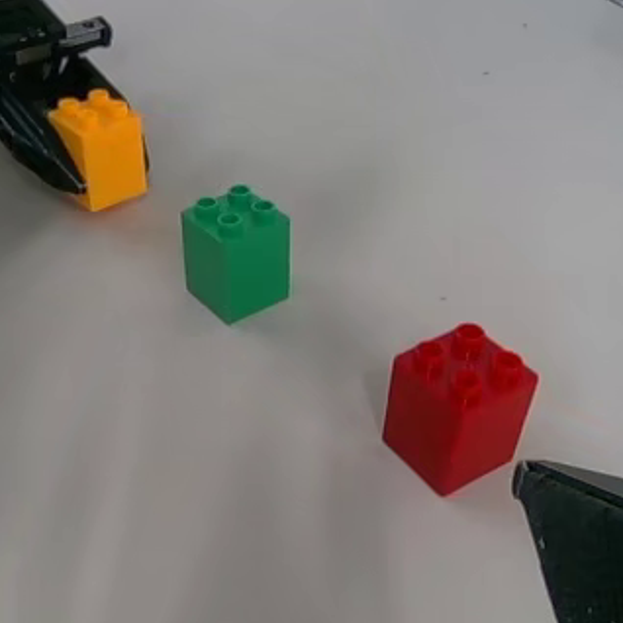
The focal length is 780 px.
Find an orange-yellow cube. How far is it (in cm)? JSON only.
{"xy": [98, 128], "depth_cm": 34.8}
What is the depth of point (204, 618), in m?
0.220
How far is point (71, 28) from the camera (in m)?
0.388
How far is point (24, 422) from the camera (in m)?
0.283
